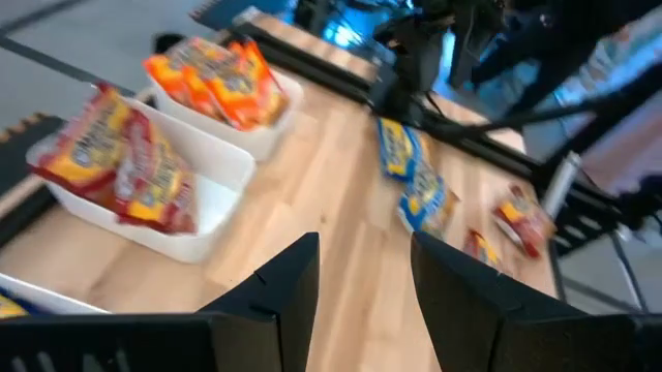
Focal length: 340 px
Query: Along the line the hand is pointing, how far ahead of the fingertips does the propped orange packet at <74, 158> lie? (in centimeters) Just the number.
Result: 22.0
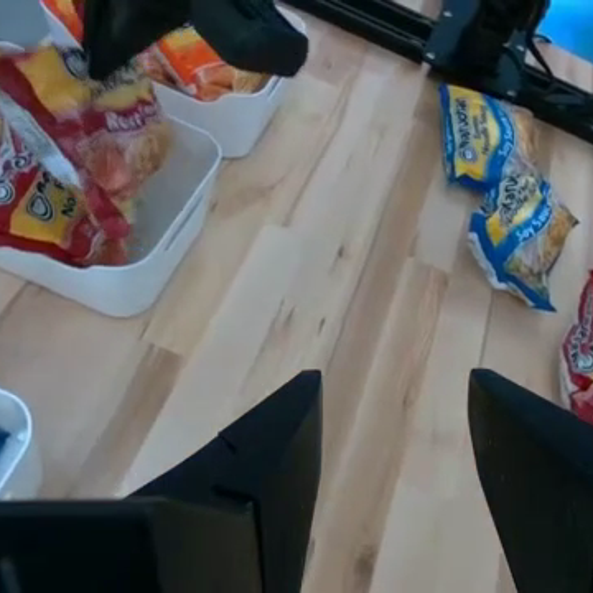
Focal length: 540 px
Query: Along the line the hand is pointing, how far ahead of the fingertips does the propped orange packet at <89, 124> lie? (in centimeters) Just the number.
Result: 21.7
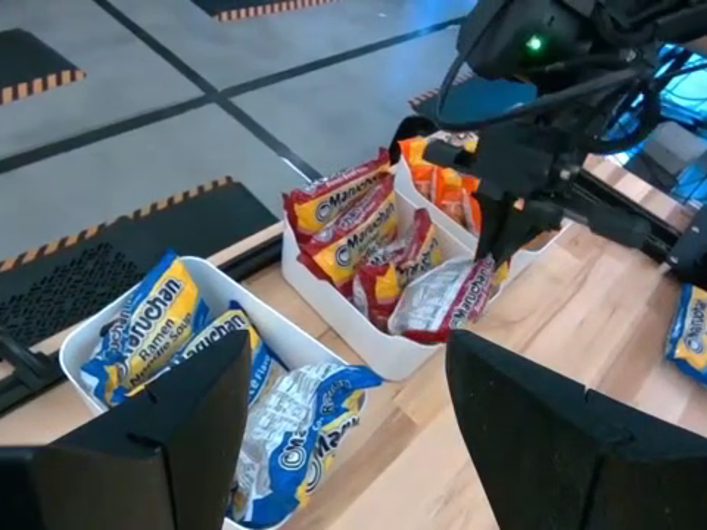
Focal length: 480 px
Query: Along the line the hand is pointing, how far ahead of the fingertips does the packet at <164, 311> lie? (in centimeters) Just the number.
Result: 22.3
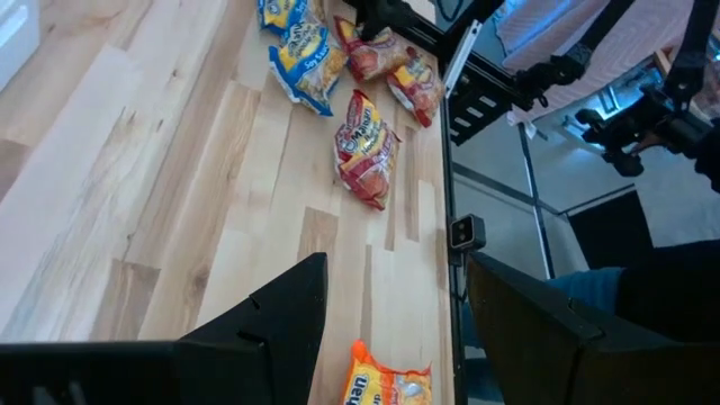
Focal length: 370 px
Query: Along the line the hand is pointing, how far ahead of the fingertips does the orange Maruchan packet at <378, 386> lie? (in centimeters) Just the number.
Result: 19.2
